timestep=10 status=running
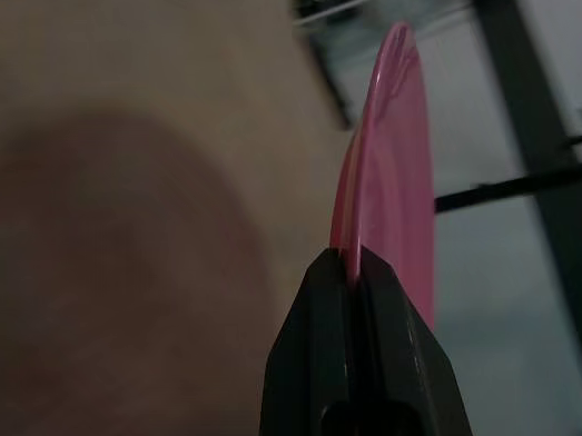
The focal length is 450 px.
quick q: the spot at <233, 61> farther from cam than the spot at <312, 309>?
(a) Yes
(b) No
a
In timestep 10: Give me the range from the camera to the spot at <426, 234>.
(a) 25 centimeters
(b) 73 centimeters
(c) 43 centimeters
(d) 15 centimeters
a
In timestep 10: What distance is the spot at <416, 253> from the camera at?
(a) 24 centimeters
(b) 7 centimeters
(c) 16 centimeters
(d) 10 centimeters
a
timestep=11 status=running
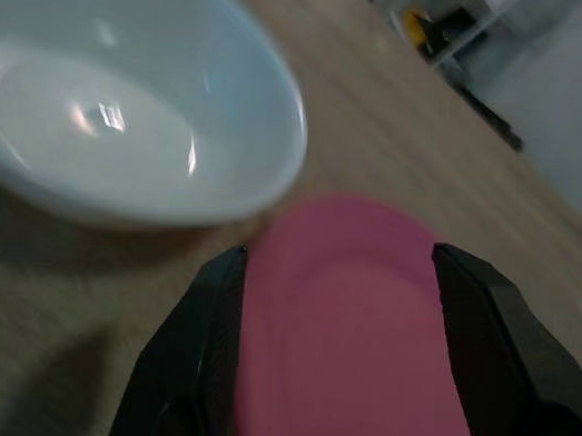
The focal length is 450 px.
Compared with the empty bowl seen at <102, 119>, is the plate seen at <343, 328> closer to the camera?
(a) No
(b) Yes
a
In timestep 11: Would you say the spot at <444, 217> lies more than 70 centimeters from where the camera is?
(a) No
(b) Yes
a
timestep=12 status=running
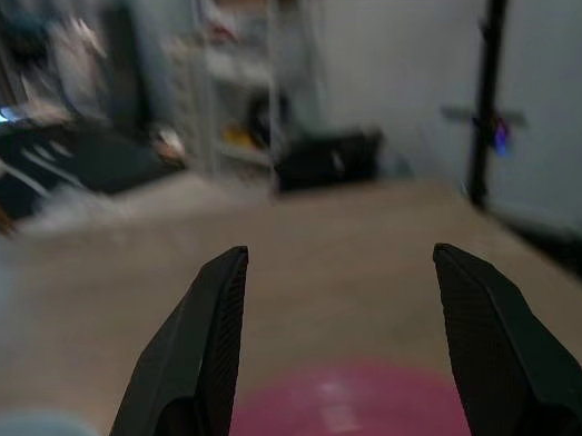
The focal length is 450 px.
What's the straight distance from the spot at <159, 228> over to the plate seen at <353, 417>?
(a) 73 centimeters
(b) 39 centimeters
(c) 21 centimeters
b
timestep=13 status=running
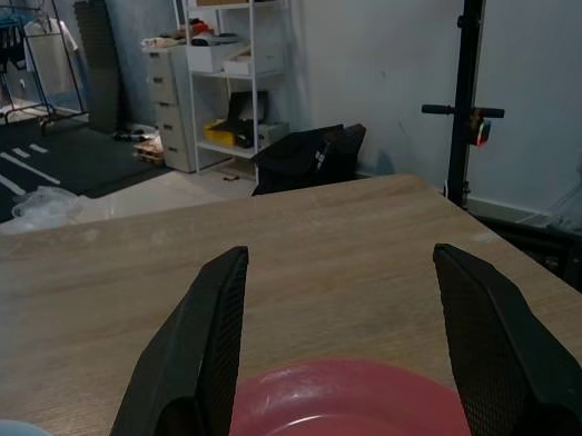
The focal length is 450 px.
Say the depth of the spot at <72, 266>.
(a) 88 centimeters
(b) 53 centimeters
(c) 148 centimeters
b
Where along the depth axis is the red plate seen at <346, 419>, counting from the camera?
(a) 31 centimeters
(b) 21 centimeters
a
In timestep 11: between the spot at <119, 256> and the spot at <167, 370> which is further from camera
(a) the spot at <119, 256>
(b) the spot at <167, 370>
a
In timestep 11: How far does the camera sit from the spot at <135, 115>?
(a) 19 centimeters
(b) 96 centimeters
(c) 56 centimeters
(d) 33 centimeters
a
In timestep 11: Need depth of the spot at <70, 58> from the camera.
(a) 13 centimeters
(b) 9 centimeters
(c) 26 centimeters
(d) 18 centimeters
d
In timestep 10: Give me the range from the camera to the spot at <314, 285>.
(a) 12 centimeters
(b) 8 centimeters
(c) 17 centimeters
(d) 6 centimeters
b
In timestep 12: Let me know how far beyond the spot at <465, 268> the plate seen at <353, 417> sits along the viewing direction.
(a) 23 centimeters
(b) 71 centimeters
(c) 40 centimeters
a
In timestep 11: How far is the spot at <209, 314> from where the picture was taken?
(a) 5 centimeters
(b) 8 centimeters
b
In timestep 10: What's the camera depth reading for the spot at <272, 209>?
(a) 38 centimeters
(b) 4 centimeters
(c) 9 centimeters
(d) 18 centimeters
a
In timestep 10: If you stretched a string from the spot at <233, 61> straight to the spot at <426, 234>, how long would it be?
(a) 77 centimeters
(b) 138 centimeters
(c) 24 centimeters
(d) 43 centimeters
c
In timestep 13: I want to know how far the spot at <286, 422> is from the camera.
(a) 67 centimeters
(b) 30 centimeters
b
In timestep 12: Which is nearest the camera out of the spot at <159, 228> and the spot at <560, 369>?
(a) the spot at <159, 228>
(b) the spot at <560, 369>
b
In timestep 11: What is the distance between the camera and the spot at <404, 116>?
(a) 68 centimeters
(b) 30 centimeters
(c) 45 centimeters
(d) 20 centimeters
c
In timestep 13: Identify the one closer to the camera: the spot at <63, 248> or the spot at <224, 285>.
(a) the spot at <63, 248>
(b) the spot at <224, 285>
b
